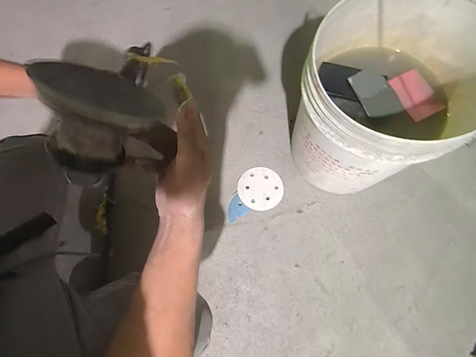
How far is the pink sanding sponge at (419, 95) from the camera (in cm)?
51.9
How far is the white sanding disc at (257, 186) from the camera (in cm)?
69.4
